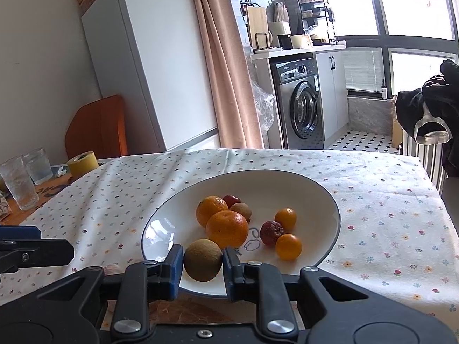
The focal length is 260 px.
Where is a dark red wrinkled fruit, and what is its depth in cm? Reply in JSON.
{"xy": [270, 232], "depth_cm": 25.5}
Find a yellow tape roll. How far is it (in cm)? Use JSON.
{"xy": [83, 162], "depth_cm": 61.8}
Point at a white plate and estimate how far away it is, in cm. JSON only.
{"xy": [319, 195], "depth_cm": 27.1}
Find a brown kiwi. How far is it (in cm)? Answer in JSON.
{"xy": [202, 260], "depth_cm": 12.6}
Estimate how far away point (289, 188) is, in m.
0.311
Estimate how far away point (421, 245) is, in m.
0.198
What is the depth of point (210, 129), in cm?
129.5
